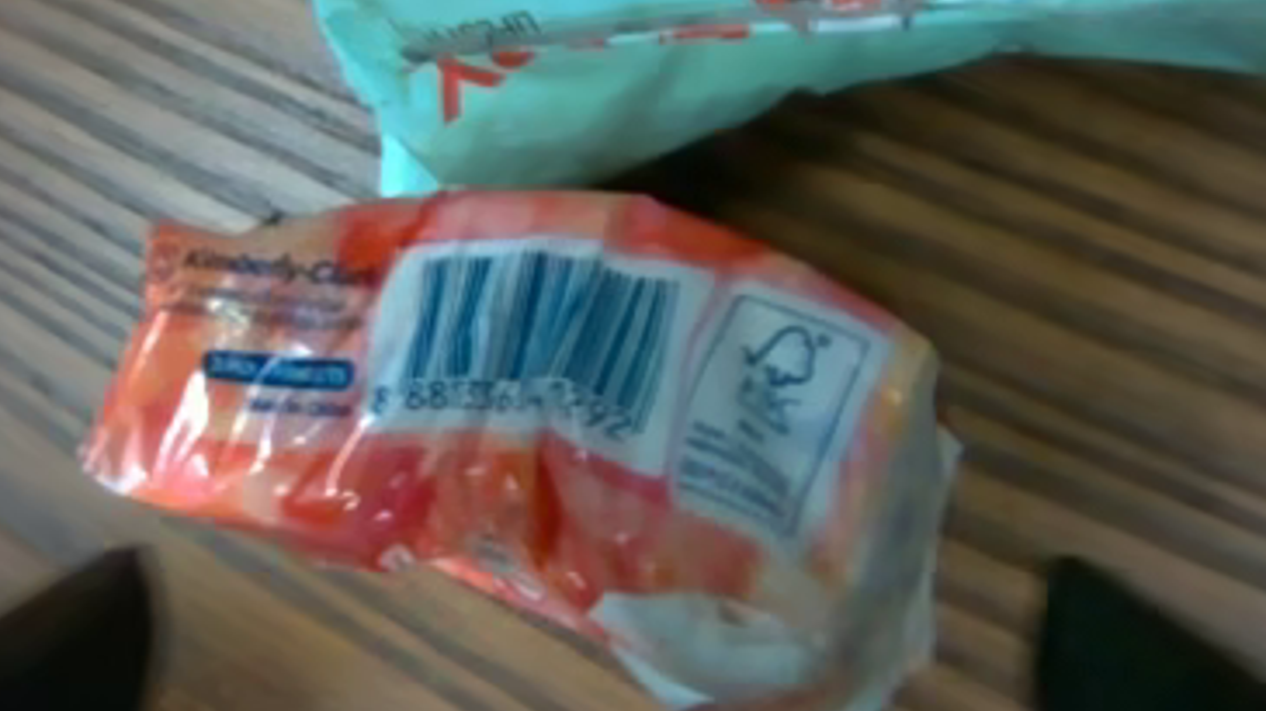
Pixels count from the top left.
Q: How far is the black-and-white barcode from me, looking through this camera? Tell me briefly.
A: The camera sees the black-and-white barcode at a depth of 3 inches.
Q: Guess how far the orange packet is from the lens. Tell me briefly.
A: The range from the camera to the orange packet is 3 inches.
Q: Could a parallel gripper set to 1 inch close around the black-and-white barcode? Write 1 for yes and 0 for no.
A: 1
